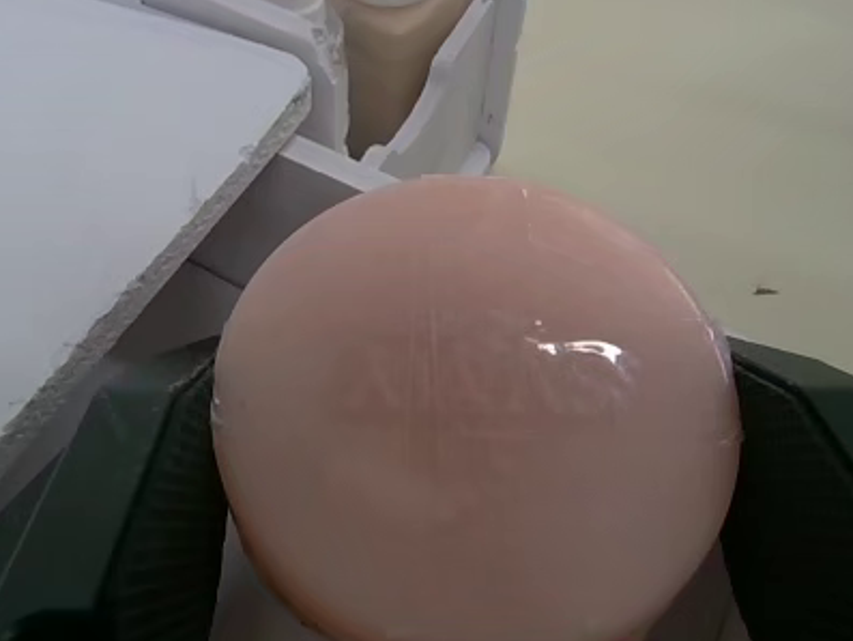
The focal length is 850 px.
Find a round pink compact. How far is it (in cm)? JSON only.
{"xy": [480, 420], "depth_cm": 8.1}
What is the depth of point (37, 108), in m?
0.12
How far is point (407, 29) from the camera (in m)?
0.22
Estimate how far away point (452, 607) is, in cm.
7.6
